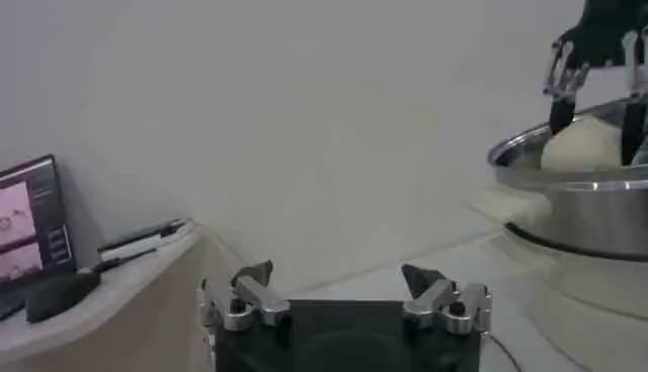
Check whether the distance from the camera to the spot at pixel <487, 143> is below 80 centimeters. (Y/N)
Y
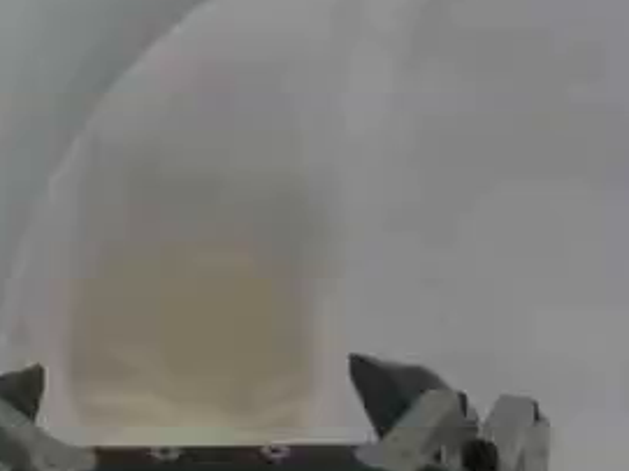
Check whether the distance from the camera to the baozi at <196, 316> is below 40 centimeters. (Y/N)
Y
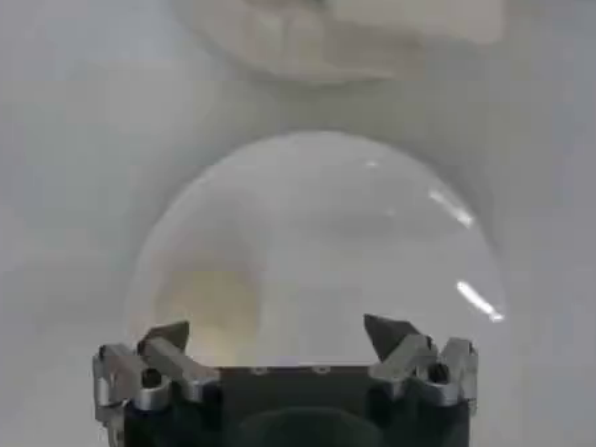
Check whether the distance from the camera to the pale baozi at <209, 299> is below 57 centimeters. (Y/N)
Y
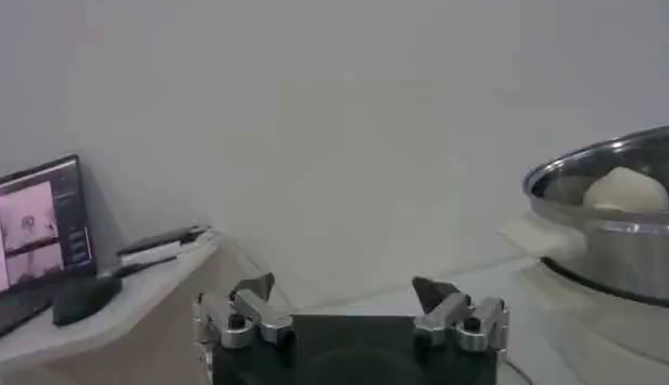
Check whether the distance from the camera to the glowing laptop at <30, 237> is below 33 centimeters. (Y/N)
N
